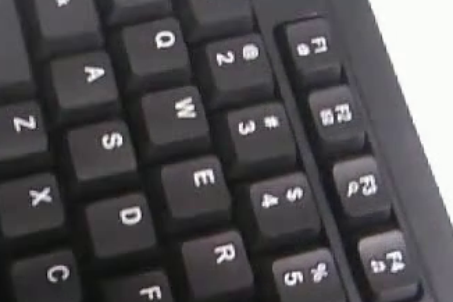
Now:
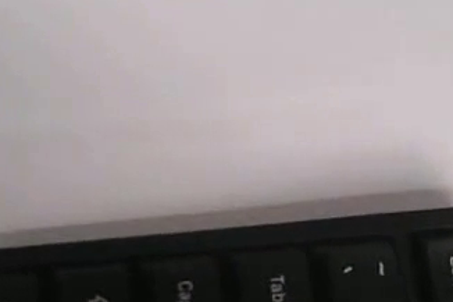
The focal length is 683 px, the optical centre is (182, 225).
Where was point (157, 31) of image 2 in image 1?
out of view
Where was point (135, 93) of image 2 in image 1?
out of view
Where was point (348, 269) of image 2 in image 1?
out of view
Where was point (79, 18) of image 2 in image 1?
out of view
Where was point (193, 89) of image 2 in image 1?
out of view
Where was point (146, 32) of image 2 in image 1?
out of view
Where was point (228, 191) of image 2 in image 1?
out of view
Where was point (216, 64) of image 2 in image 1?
out of view
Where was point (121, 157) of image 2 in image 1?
out of view
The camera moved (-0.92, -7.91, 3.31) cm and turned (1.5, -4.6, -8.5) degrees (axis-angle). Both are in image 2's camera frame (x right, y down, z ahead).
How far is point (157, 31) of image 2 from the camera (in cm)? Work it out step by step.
Same point in image 1: out of view, so can't triangulate
Depth ~ 18.0 cm
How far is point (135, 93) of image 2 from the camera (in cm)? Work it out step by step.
Same point in image 1: out of view, so can't triangulate
Depth ~ 17.5 cm
